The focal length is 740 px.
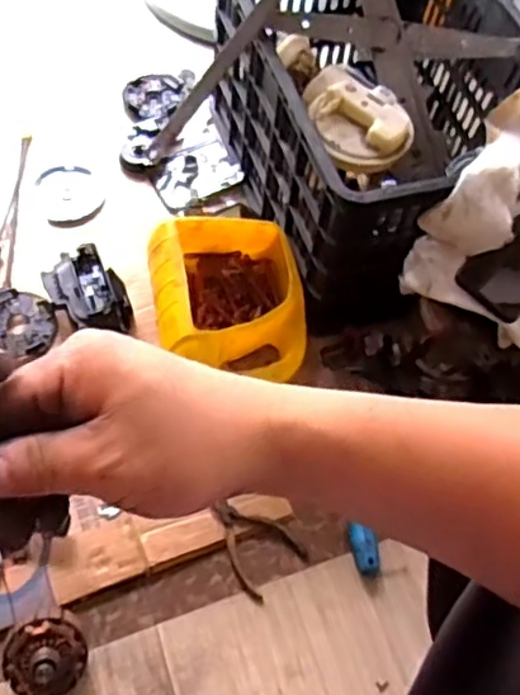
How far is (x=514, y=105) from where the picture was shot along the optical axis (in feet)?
2.779

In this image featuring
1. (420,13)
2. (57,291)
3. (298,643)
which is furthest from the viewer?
(420,13)

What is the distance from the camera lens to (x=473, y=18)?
97.6cm

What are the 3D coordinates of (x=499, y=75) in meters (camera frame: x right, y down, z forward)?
(0.319, -0.362, 0.963)

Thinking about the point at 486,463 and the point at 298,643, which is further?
the point at 298,643

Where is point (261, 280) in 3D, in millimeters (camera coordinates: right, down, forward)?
(2, -89, 977)

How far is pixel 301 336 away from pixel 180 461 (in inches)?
25.65

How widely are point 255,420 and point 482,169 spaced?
1.856ft

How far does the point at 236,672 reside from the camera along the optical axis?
779 millimetres

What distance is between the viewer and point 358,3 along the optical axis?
832 millimetres

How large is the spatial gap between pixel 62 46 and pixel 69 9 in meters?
0.121

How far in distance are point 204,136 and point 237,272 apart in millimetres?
283

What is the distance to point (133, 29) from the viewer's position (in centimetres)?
128.6

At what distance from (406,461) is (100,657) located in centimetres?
59.6

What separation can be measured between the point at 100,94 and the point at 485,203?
0.696 m

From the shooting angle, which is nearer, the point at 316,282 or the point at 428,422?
the point at 428,422

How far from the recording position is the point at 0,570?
781mm

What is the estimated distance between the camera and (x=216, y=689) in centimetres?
76.8

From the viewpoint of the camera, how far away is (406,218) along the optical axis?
81.3cm

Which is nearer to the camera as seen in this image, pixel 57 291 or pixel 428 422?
pixel 428 422

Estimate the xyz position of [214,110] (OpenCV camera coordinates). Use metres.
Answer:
(-0.072, -0.380, 1.158)

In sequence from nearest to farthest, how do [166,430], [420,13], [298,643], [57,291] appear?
[166,430], [298,643], [57,291], [420,13]

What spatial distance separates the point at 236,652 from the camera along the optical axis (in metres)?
0.787
